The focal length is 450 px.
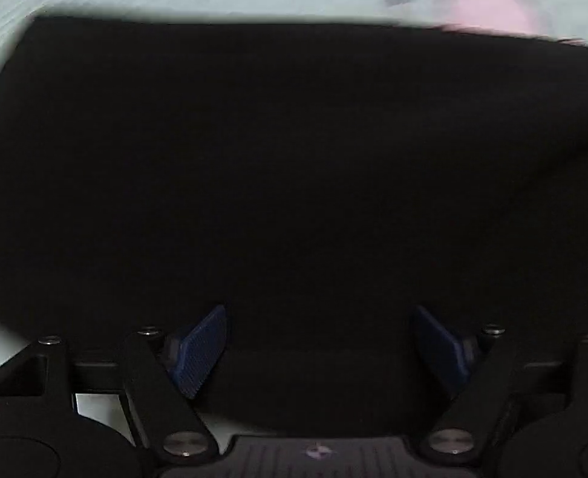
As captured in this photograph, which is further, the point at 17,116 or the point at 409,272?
the point at 17,116

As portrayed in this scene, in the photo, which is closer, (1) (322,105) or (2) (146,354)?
(2) (146,354)

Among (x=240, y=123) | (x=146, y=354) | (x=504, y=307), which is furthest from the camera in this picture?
(x=240, y=123)

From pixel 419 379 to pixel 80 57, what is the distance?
0.745 feet

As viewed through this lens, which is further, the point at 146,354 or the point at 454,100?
the point at 454,100

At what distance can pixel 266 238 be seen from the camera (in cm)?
16.7

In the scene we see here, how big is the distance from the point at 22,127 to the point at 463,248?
0.713ft

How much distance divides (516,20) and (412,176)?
0.534 feet

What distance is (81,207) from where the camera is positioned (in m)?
0.179

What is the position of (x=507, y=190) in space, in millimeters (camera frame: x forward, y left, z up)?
(160, -83, 18)

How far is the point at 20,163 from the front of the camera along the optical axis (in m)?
0.190

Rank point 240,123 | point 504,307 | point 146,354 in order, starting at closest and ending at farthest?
point 146,354
point 504,307
point 240,123

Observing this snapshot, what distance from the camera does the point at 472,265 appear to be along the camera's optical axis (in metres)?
0.157

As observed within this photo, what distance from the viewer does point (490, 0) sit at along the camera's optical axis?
24.4 cm

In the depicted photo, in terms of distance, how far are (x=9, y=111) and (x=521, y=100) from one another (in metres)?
0.264

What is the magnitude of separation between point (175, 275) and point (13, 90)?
0.158 m

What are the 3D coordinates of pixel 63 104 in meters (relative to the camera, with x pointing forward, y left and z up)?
(0.200, 0.118, 0.066)

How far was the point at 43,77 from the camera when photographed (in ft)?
0.688

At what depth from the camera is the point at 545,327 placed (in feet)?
0.467

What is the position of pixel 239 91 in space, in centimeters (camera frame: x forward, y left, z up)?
(19.0, 2.4, 6.4)

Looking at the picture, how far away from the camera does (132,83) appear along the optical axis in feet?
0.651

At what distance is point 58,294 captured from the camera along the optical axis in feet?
0.546

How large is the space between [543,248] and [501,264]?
0.019 meters
